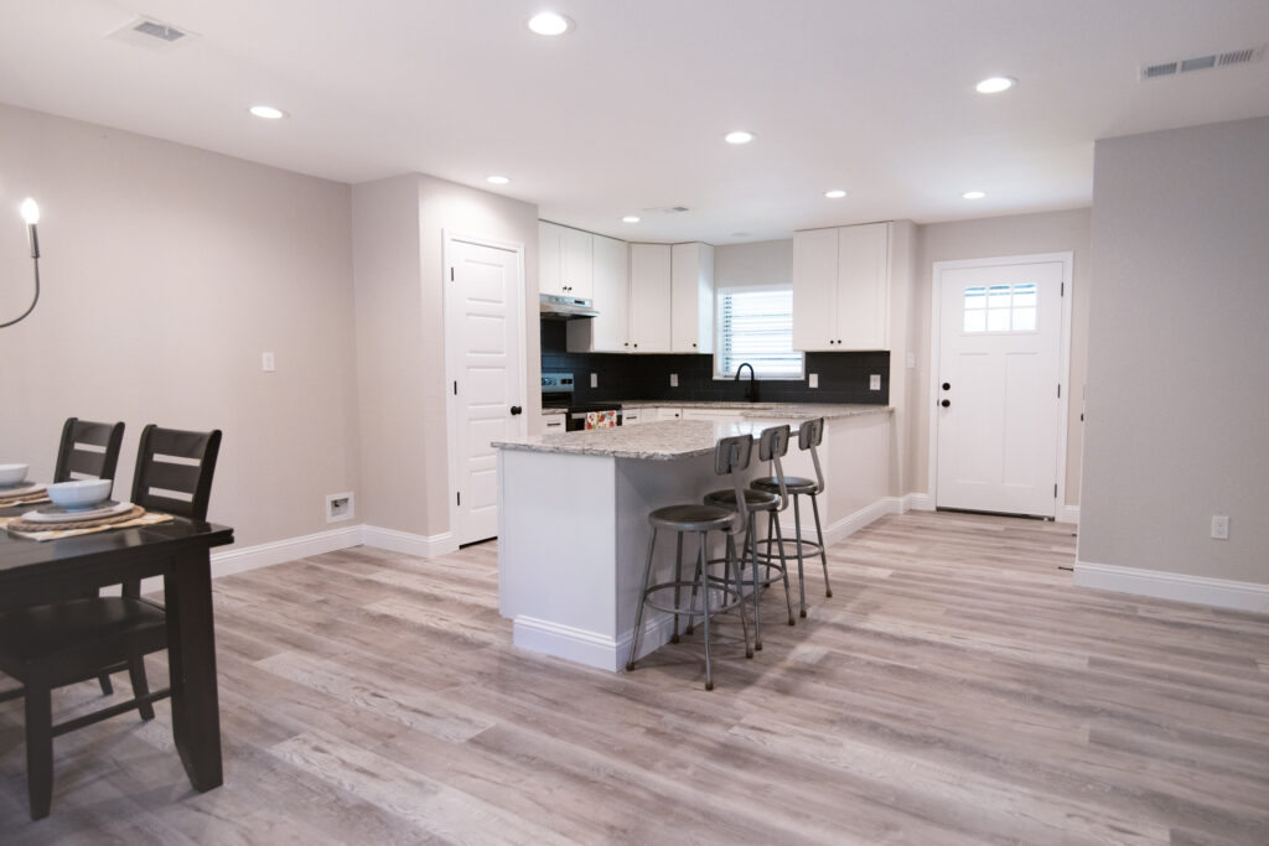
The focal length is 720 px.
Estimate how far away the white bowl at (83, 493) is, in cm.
203.1
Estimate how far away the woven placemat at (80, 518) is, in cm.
189.6
